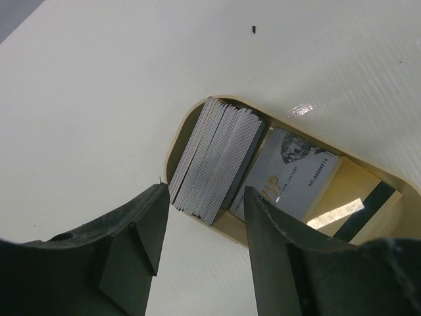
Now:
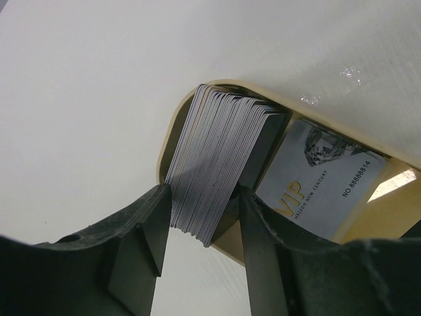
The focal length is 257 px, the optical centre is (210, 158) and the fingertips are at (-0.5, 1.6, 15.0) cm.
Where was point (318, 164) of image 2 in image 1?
[290, 162]
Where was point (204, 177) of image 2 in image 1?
[209, 171]
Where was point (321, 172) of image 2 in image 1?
[293, 168]
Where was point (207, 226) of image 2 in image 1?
[210, 210]
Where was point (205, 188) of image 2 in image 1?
[208, 180]
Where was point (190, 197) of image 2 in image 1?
[196, 187]
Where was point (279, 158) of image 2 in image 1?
[262, 157]
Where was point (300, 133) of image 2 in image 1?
[277, 138]
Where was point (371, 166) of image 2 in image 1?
[328, 162]
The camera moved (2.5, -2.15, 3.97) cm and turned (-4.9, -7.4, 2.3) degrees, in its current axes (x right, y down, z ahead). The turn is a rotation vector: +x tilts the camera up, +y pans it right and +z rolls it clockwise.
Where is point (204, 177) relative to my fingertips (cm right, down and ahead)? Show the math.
Match in image 1: (209, 171)
Lens distortion: small
With the camera's turn undone = (209, 171) rotated by (4.9, 7.4, -2.3) degrees = (242, 148)
Parallax in x = 242 - 204 = 38 px
Pixels from centre = 242 - 210 = 32 px
Depth = (focal length · move right - pixels from centre · move ahead) / parallax = (257 · 2.5 - 32 · 3.97) / 38 = (642.5 - 127.04) / 38 = 515.46 / 38 = 13.6 cm
Right of the camera = (x - centre x) · depth / focal length = (204 - 210) · 13.6 / 257 = -0.3 cm
Down from the camera = (y - centre y) · depth / focal length = (177 - 158) · 13.6 / 257 = 1.0 cm
From the fingertips = (right, down, depth) - fingertips = (-0.3, 1.0, 13.6) - (-0.5, 1.6, 15.0) = (0.2, -0.6, -1.4) cm
Would the fingertips close on that exact spot? maybe
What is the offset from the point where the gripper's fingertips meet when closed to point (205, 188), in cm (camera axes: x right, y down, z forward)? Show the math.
Match in image 1: (208, 180)
Lens distortion: small
With the camera's turn undone = (208, 180) rotated by (4.9, 7.4, -2.3) degrees = (242, 157)
Parallax in x = 242 - 205 = 37 px
Pixels from centre = 242 - 210 = 32 px
Depth = (focal length · move right - pixels from centre · move ahead) / parallax = (257 · 2.5 - 32 · 3.97) / 37 = (642.5 - 127.04) / 37 = 515.46 / 37 = 13.9 cm
Right of the camera = (x - centre x) · depth / focal length = (205 - 210) · 13.9 / 257 = -0.3 cm
Down from the camera = (y - centre y) · depth / focal length = (188 - 158) · 13.9 / 257 = 1.6 cm
From the fingertips = (right, down, depth) - fingertips = (-0.3, 1.6, 13.9) - (-0.5, 1.6, 15.0) = (0.2, 0.0, -1.1) cm
Would the fingertips close on that exact spot? yes
